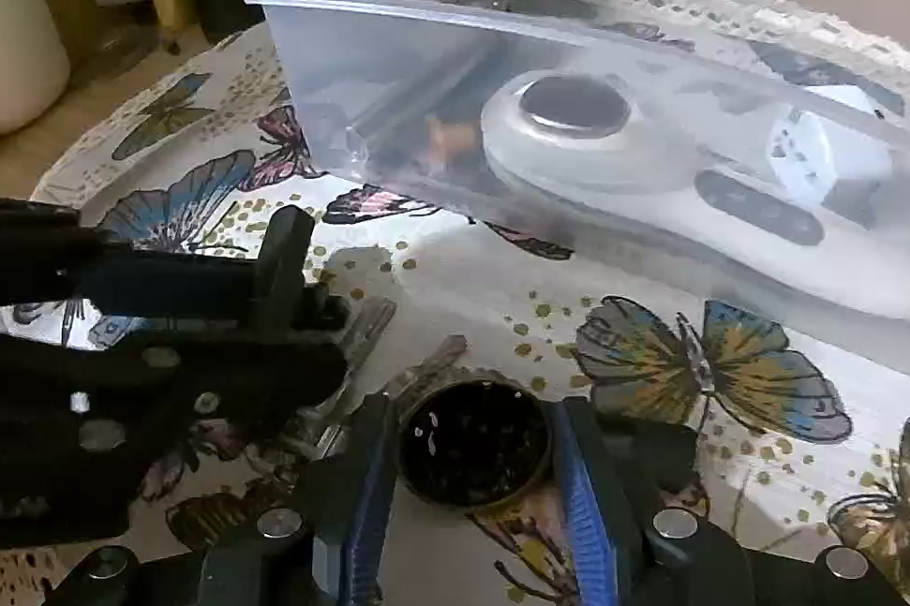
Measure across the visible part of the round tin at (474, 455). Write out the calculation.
Actual span ≈ 2.9 cm
Edge pixels: (474, 380), (474, 508)
Span in pixels = 508 - 380 = 128 px
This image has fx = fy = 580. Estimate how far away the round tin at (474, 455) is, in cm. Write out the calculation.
Distance = focal length · actual span / span in pixels = 580 · 2.9 / 128 = 13.1 cm
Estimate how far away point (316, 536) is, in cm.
7.5
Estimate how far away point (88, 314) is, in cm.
17.1
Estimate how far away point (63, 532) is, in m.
0.062
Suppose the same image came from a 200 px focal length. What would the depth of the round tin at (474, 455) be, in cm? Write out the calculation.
Distance = focal length · actual span / span in pixels = 200 · 2.9 / 128 = 4.5 cm
